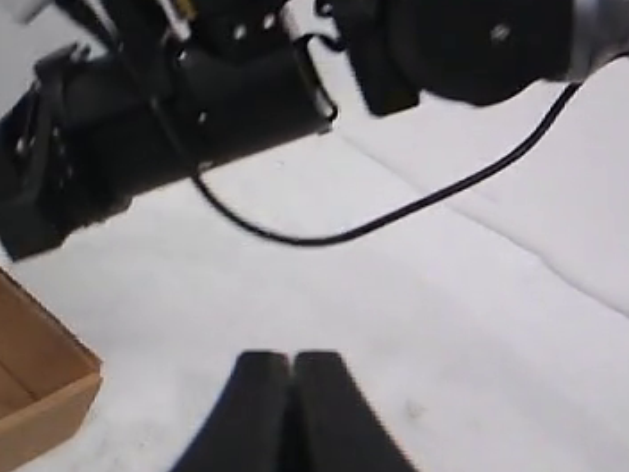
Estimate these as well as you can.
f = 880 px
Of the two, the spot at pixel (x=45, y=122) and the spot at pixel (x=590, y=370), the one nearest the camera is the spot at pixel (x=45, y=122).
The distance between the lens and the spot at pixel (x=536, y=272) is 33 inches.
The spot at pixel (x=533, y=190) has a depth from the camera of 33 inches.
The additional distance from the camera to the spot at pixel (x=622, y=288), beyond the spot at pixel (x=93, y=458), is 15 inches.
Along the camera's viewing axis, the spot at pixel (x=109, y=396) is 19 inches out.
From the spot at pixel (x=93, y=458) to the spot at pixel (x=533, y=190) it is 21 inches.
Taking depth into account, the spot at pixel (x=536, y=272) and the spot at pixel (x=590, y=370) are 6 inches apart.
